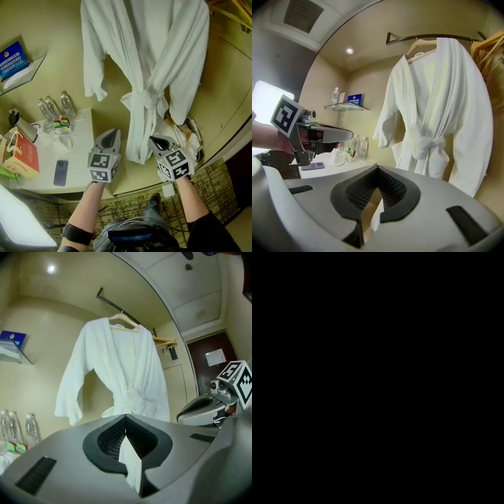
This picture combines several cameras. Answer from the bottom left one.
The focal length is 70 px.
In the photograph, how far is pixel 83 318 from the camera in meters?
0.519

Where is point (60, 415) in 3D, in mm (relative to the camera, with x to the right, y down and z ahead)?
(-269, 157, 230)

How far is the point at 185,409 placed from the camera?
0.141 meters

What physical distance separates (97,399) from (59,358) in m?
0.383

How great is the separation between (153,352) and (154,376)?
0.156 meters

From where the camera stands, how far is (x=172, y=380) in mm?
724

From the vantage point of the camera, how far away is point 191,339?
99.3 cm

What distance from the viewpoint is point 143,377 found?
1.190 feet

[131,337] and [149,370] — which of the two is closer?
[149,370]

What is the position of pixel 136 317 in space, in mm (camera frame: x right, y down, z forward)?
(116, -700, 709)

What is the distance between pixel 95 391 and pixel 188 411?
52.6cm

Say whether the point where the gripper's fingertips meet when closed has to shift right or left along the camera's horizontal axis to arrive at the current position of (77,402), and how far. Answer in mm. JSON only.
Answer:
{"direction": "left", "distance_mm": 216}

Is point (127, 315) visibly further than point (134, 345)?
Yes

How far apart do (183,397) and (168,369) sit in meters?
0.345

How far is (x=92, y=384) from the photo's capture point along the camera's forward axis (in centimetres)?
50.6

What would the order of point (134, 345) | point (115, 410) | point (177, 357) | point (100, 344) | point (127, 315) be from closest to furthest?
1. point (115, 410)
2. point (100, 344)
3. point (134, 345)
4. point (127, 315)
5. point (177, 357)

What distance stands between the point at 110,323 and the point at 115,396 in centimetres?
50.3

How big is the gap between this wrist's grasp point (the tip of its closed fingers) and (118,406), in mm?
198

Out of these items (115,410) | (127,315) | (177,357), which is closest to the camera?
(115,410)

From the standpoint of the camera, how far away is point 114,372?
0.326 metres

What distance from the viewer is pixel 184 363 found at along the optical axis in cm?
63.8

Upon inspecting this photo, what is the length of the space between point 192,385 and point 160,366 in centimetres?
46.8

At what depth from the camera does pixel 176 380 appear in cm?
69.0

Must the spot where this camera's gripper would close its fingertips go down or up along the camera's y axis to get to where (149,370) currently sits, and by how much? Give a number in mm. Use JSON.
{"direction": "up", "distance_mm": 90}

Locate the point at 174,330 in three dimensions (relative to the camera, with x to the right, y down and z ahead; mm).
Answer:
(581, -568, 707)

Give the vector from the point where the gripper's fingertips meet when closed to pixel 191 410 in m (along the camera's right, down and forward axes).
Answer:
(0.146, 0.025, 0.025)

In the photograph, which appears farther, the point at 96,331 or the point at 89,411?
the point at 89,411
